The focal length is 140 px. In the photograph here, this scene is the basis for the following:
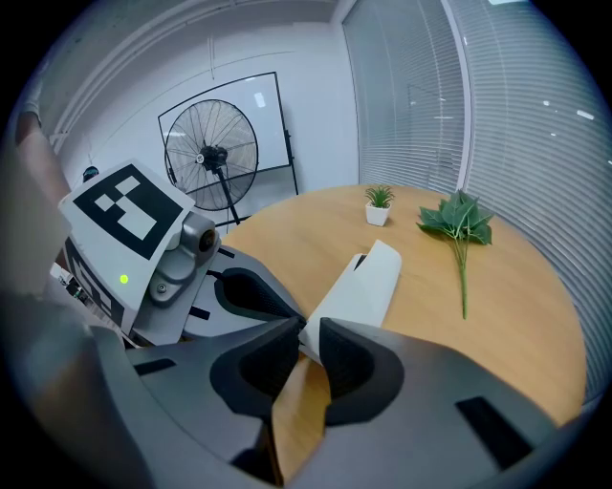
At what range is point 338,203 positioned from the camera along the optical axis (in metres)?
0.494

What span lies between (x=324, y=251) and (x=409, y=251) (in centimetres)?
17.0

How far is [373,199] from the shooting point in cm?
32.8

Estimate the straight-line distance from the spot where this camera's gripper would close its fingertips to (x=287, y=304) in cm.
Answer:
3.4

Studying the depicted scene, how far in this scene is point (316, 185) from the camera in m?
1.596

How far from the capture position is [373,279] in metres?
0.155

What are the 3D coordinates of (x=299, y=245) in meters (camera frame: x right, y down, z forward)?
(-0.018, 0.006, 0.306)

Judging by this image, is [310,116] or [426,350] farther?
[310,116]

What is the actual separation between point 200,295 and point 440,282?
1.023ft

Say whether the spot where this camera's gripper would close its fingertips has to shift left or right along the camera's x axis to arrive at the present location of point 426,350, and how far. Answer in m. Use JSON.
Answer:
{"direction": "right", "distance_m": 0.059}

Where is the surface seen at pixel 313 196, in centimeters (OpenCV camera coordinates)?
(2.1, -20.2, 60.2)

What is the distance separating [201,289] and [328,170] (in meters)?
1.676

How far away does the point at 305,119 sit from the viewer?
1226 millimetres

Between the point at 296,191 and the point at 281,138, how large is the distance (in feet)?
1.913

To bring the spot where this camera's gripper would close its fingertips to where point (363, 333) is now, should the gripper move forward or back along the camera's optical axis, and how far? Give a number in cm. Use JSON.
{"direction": "back", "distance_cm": 3.5}

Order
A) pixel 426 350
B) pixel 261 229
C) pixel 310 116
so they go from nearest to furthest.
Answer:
1. pixel 426 350
2. pixel 261 229
3. pixel 310 116

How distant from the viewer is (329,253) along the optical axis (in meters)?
0.274

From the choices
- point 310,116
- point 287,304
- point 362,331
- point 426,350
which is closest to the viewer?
point 426,350

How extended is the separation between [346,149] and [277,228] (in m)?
1.484

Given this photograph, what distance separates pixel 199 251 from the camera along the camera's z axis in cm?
9.7

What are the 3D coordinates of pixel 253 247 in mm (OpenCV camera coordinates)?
(-125, 11, 322)

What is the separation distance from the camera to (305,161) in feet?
4.770

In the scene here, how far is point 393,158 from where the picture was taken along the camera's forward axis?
0.906 m

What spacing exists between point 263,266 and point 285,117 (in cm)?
168.4

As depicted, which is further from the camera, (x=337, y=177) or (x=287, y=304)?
(x=337, y=177)

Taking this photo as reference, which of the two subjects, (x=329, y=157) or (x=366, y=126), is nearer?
(x=366, y=126)

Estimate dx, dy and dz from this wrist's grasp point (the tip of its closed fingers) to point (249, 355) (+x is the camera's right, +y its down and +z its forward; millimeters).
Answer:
(-20, -1, -53)
